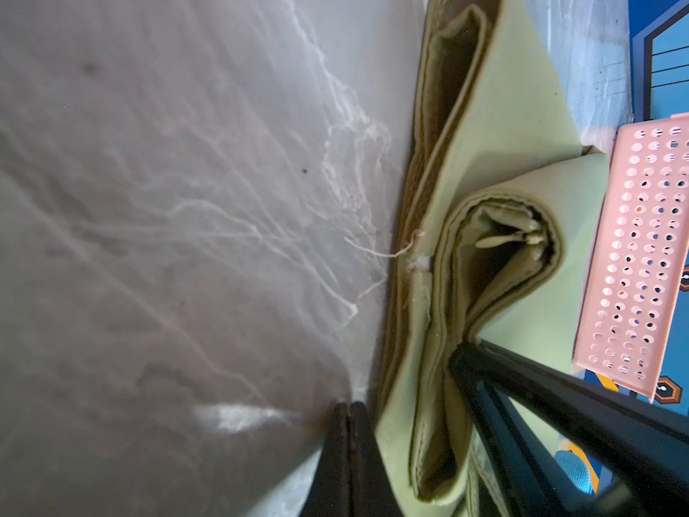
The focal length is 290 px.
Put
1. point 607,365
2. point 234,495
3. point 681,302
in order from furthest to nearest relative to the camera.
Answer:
point 681,302
point 607,365
point 234,495

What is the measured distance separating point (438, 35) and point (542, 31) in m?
0.116

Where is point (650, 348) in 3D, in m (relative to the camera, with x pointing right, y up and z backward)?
(0.380, -0.104, -0.351)

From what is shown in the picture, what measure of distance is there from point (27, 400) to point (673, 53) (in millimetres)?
675

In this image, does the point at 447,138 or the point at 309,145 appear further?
the point at 447,138

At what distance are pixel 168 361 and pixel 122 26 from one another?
0.056 m

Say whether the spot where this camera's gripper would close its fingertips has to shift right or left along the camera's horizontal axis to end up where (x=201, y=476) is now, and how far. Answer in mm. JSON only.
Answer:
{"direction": "left", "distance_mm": 36}

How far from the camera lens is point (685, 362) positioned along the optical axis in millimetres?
488

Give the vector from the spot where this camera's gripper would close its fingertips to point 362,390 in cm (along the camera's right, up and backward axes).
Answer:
(0.4, 0.5, -0.7)

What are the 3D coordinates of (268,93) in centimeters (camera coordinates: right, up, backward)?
(-1.7, 3.4, -6.4)

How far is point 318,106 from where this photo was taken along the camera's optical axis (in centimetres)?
7.3

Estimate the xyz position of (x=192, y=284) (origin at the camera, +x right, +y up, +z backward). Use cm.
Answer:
(-3.1, -0.5, -6.1)

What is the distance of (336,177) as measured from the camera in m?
0.080

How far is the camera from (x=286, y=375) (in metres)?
0.080

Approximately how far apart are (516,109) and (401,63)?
59mm

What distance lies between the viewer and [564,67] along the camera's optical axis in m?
0.195

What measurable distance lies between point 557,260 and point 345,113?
0.271 feet

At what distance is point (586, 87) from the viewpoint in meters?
0.242

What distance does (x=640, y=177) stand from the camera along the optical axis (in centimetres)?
35.8

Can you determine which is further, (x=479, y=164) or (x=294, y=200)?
(x=479, y=164)

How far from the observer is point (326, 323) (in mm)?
87

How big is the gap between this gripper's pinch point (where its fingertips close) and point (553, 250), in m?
0.086

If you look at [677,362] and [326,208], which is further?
[677,362]

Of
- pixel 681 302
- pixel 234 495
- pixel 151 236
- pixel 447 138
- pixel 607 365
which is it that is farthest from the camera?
pixel 681 302

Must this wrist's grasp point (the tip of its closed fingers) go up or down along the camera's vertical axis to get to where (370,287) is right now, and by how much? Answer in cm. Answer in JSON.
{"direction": "up", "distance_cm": 4.0}

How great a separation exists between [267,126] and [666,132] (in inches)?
19.95

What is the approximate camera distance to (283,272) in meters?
0.074
